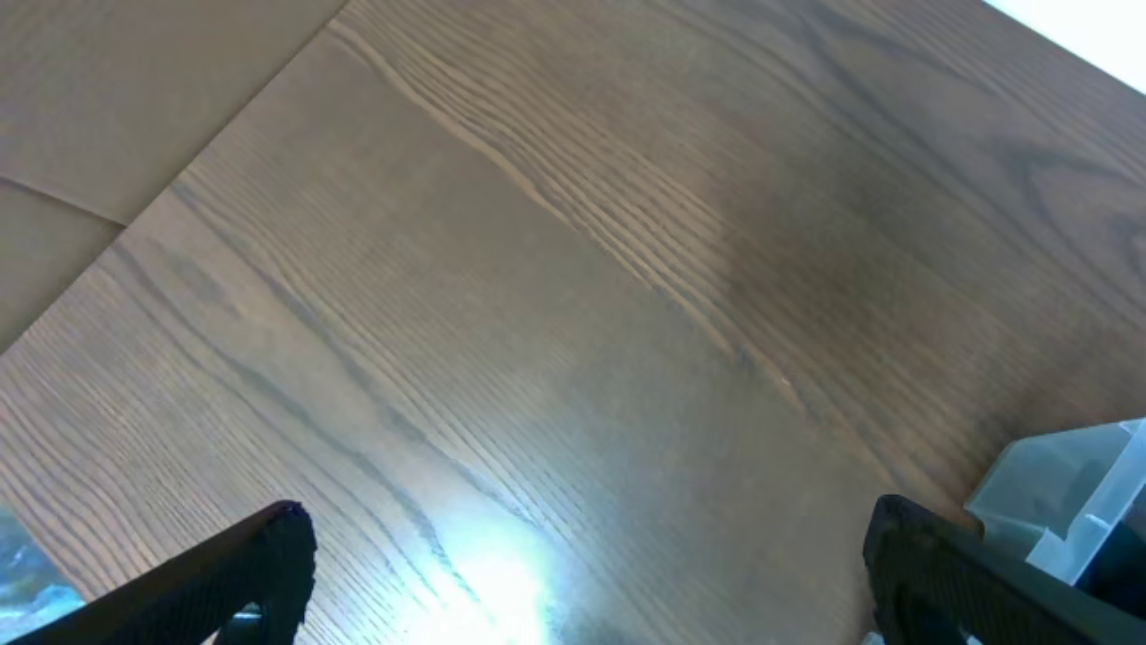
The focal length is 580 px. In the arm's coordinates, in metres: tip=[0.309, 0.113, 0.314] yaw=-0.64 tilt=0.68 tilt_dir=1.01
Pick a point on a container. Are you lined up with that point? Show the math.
Container: pixel (1075, 502)
Where the gripper would land, going straight down: (603, 471)
Gap right in the picture ≈ 0.230 m
Gap up in the picture ≈ -0.009 m
Picture right, in the arm's axes = (cos(yaw), sin(yaw)) = (cos(-0.64), sin(-0.64)) = (0.802, -0.597)
Picture up, in the arm's axes = (-sin(yaw), cos(yaw)) = (0.597, 0.802)
Move = gap right · picture right + gap up · picture up = 0.230 · (0.802, -0.597) + (-0.009) · (0.597, 0.802) = (0.179, -0.145) m
New position = tip + move = (0.309, 0.113) + (0.179, -0.145) = (0.488, -0.032) m
Length of the move = √(0.179² + (-0.145)²) = 0.230 m
Lined up (within 0.02 m)? 0.230 ≥ 0.02, so no
